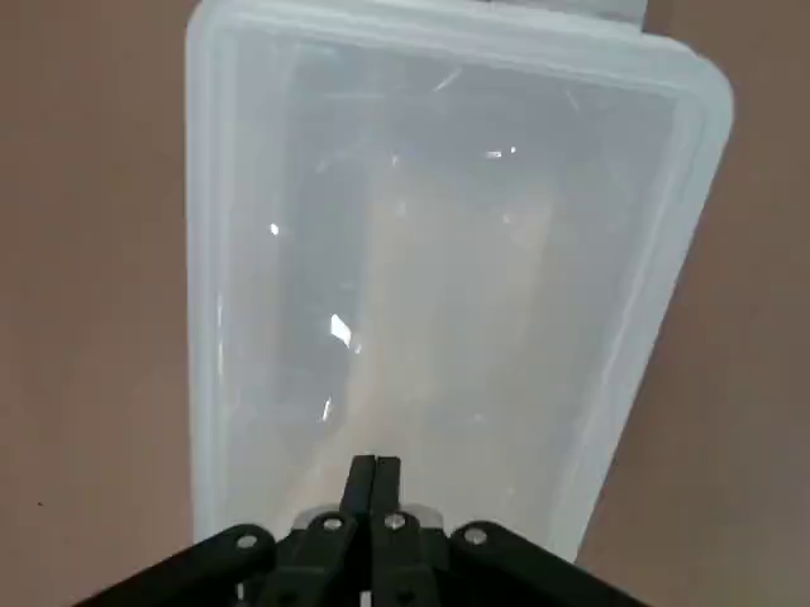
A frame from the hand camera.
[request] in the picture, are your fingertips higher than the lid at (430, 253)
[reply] no
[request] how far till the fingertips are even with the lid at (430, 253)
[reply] about 4.4 inches
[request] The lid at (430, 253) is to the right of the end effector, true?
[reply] yes
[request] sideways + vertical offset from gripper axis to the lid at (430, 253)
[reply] 0.8 inches to the right, 2.7 inches up
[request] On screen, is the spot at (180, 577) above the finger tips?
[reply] no
